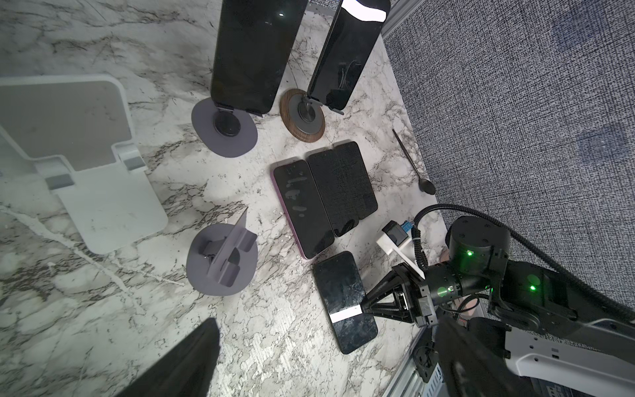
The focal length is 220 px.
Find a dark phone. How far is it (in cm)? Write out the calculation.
Position in the image: (294, 182)
Edges: (287, 164), (320, 251)
Span in pixels = sqrt((320 - 287)^2 + (251 - 164)^2) = 93 px
Real span ≈ 14.4 cm
Distance from the camera = focal length * real span / span in pixels = 220 * 14.4 / 93 = 34.1 cm
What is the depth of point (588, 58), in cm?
45.3
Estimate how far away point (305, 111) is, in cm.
39.5
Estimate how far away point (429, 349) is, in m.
0.491
